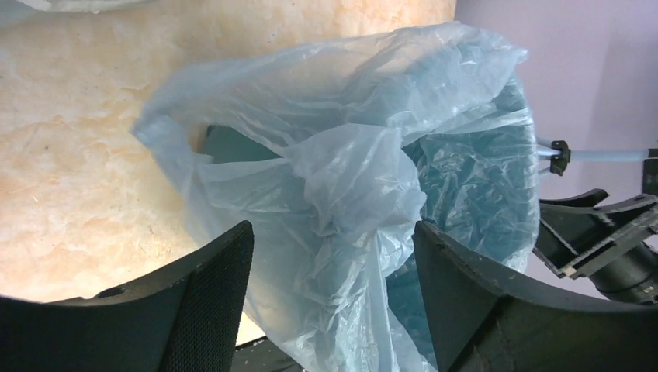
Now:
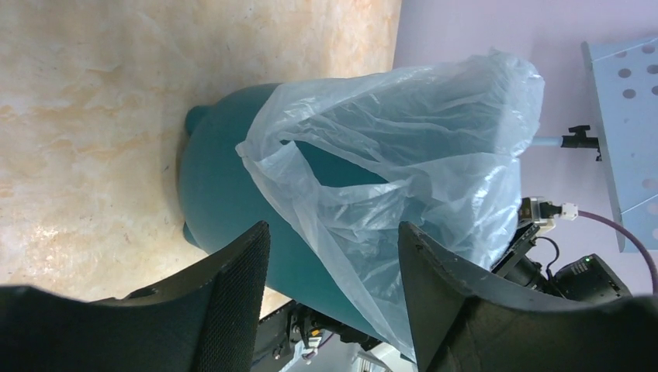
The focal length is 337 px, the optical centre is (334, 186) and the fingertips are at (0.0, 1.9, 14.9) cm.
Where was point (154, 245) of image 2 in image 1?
[176, 238]
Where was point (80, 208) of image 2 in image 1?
[111, 199]
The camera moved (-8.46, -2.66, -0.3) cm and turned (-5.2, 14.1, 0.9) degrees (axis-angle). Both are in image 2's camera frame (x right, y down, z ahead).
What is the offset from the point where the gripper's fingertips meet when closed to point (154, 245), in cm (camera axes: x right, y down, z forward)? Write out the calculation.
In image 1: (176, 238)
Lens distortion: small
Corrected for the turn = (176, 238) rotated by (5.2, -14.1, -0.9) degrees = (62, 216)
Parallax in x = 62 - 154 = -92 px
Pixels from centre = 62 - 334 = -272 px
Depth = (focal length × move right - pixels from centre × move ahead) / parallax = (337 × (-8.46) - (-272) × (-0.3)) / (-92) = (-2851.02 - 81.6) / (-92) = -2932.62 / (-92) = 31.9 cm
Right of the camera ≈ -17.3 cm
Down from the camera ≈ 5.7 cm
Offset = (right, down, depth) - fingertips = (-17.3, 5.7, 31.9) - (0.0, 1.9, 14.9) = (-17.3, 3.8, 17.0) cm
Would the fingertips close on that exact spot? no
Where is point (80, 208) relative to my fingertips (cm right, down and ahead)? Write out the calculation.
In image 1: (111, 199)
Lens distortion: small
Corrected for the turn = (111, 199) rotated by (5.2, -14.1, -0.9) degrees = (-35, 173)
Parallax in x = -35 - 80 = -115 px
Pixels from centre = -35 - 334 = -369 px
Depth = (focal length × move right - pixels from centre × move ahead) / parallax = (337 × (-8.46) - (-369) × (-0.3)) / (-115) = (-2851.02 - 110.7) / (-115) = -2961.72 / (-115) = 25.8 cm
Right of the camera ≈ -19.8 cm
Down from the camera ≈ 1.7 cm
Offset = (right, down, depth) - fingertips = (-19.8, 1.7, 25.8) - (0.0, 1.9, 14.9) = (-19.8, -0.2, 10.9) cm
Would the fingertips close on that exact spot? no
